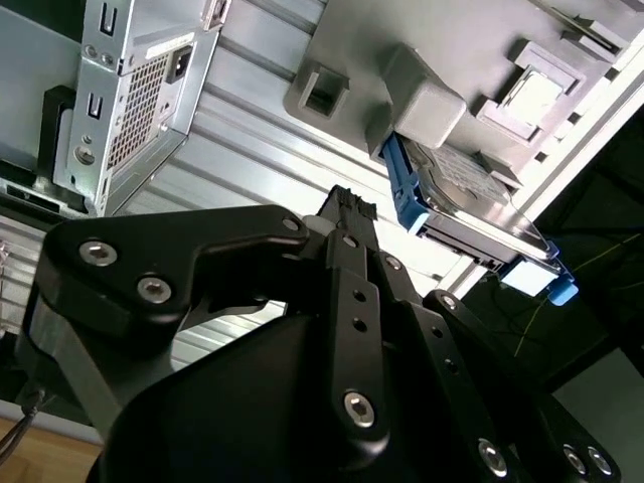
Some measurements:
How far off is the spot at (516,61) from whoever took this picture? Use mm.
It's 299 millimeters away.
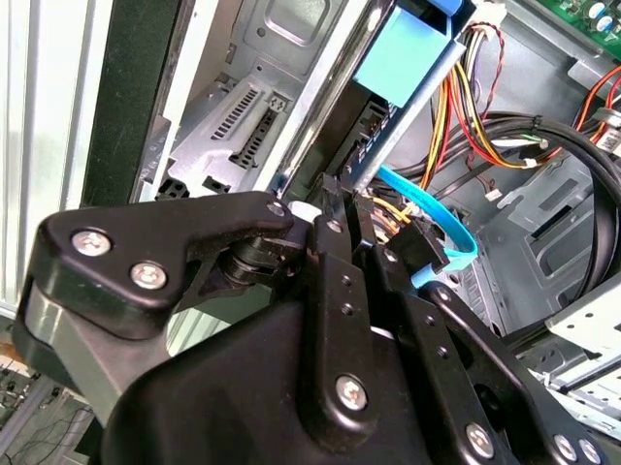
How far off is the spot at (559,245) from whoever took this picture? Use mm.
It's 278 millimeters away.
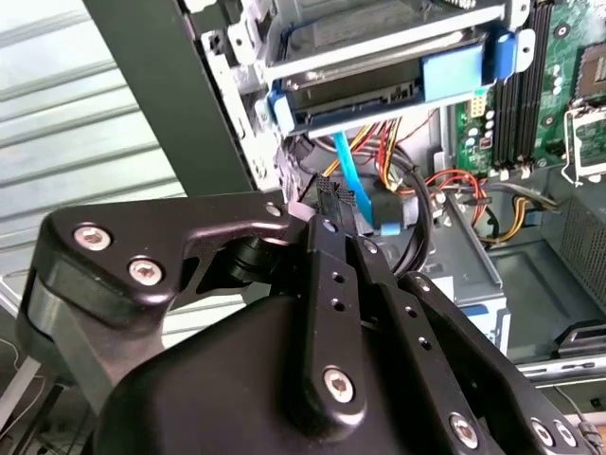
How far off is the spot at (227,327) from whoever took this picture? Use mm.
It's 72 millimeters away.
